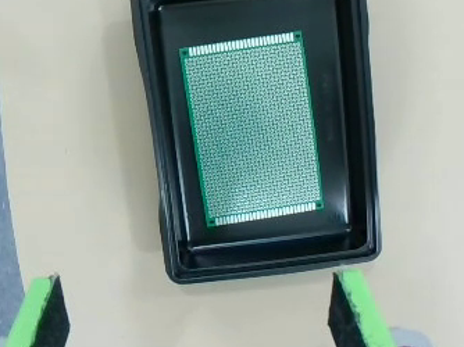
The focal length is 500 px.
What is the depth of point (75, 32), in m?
0.319
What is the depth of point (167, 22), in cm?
31.2
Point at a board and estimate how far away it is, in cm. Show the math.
Location: (252, 131)
Endpoints: (240, 39), (266, 217)
Apparent span = √((266 - 240)² + (217 - 39)²) = 180 px
Real span ≈ 11.9 cm
Depth = focal length × real span / apparent span = 500 × 11.9 / 180 = 33.1 cm
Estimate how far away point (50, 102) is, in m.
0.325
